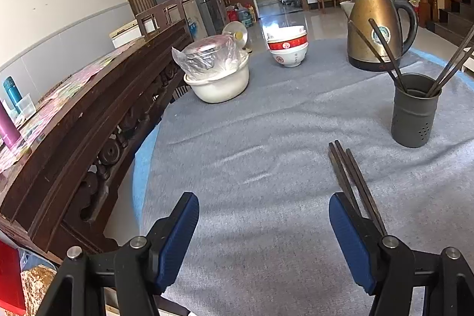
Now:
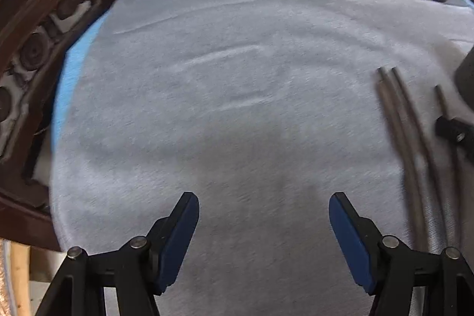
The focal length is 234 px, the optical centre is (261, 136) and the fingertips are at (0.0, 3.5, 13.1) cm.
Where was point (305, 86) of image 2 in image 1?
[288, 164]
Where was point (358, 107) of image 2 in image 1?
[318, 168]
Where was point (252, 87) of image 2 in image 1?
[259, 170]
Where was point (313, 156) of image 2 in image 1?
[293, 197]
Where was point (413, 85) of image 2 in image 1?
[357, 146]
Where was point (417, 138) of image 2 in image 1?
[354, 176]
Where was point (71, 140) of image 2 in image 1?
[152, 208]
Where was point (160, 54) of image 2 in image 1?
[204, 157]
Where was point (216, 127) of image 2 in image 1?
[242, 192]
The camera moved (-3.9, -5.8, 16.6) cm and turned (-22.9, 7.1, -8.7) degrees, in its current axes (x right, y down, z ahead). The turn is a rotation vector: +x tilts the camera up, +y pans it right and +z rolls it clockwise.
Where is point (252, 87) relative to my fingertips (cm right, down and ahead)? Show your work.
In image 1: (259, 170)
Lens distortion: small
With the camera's turn undone = (259, 170) rotated by (22.9, -7.1, 8.7) degrees = (231, 72)
Disparity in x = 231 - 252 = -21 px
Pixels from centre = 231 - 261 = -30 px
Depth = (focal length * move right - pixels from centre * move ahead) / disparity = (234 * (-3.9) - (-30) * 16.6) / (-21) = (-912.6 - (-498)) / (-21) = -414.6 / (-21) = 19.7 cm
Right of the camera = (x - centre x) * depth / focal length = (252 - 261) * 19.7 / 234 = -0.8 cm
Down from the camera = (y - centre y) * depth / focal length = (87 - 136) * 19.7 / 234 = -4.1 cm
From the fingertips = (right, down, depth) - fingertips = (-0.8, -4.1, 19.7) - (0.0, 3.5, 13.1) = (-0.8, -7.6, 6.6) cm
Is that point where the fingertips would close? no
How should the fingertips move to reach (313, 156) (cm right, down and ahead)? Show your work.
In image 1: (293, 197)
Lens distortion: small
With the camera's turn undone = (293, 197) rotated by (22.9, -7.1, 8.7) degrees = (261, 104)
Disparity in x = 261 - 313 = -52 px
Pixels from centre = 261 - 261 = 0 px
Depth = (focal length * move right - pixels from centre * move ahead) / disparity = (234 * (-3.9) - 0 * 16.6) / (-52) = (-912.6 - 0) / (-52) = -912.6 / (-52) = 17.6 cm
Right of the camera = (x - centre x) * depth / focal length = (313 - 261) * 17.6 / 234 = 3.9 cm
Down from the camera = (y - centre y) * depth / focal length = (156 - 136) * 17.6 / 234 = 1.5 cm
From the fingertips = (right, down, depth) - fingertips = (3.9, 1.5, 17.6) - (0.0, 3.5, 13.1) = (3.9, -2.0, 4.5) cm
Is that point where the fingertips would close? no
